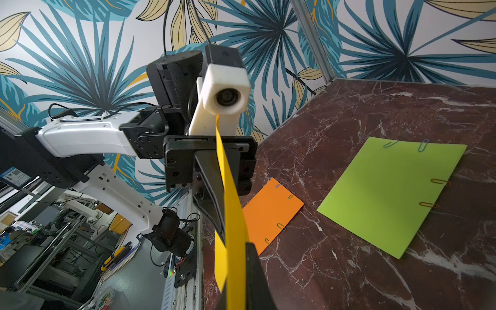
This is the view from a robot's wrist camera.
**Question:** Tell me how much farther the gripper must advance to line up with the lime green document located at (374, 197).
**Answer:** around 19.2 cm

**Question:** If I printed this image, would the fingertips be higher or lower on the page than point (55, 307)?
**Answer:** higher

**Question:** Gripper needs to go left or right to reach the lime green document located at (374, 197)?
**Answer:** right

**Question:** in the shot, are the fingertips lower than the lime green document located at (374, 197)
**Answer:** yes

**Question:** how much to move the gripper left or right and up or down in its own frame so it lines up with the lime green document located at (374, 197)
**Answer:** right: 24.0 cm, down: 12.4 cm

